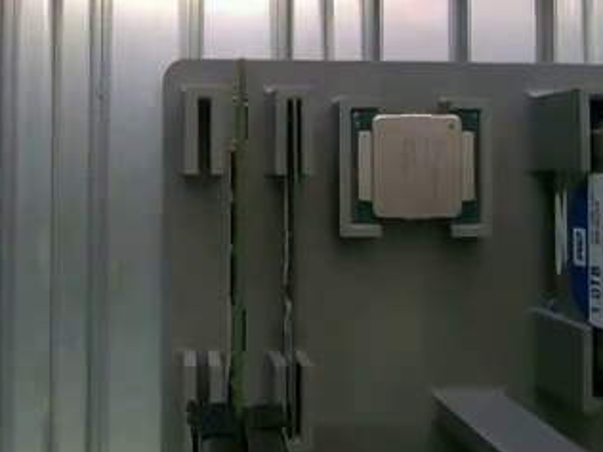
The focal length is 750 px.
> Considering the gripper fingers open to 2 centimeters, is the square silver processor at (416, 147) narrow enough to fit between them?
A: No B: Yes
A: No
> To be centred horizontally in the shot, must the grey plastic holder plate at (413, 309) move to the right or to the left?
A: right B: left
B: left
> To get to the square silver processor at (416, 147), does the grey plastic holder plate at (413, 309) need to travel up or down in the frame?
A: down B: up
B: up
